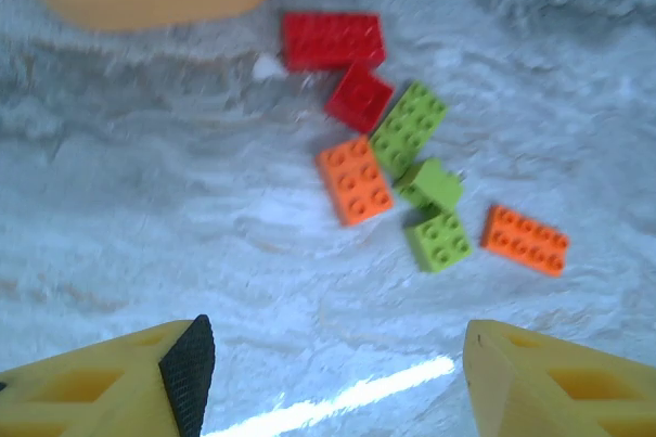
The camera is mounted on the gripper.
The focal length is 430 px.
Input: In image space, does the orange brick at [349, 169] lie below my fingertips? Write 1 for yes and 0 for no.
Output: 0.
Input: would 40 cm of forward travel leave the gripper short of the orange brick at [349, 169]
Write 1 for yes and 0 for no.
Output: 0
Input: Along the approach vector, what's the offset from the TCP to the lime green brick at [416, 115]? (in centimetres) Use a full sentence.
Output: The approach depth from the fingertips to the lime green brick at [416, 115] is about 20.8 cm.
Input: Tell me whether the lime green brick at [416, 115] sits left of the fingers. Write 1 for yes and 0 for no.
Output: 0
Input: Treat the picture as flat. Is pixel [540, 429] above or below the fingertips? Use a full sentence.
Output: Pixel [540, 429] appears below the fingertips in the picture.
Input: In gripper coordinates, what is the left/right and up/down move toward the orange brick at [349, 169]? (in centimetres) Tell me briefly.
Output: You'd move 0.9 cm to the right and 3.1 cm down.
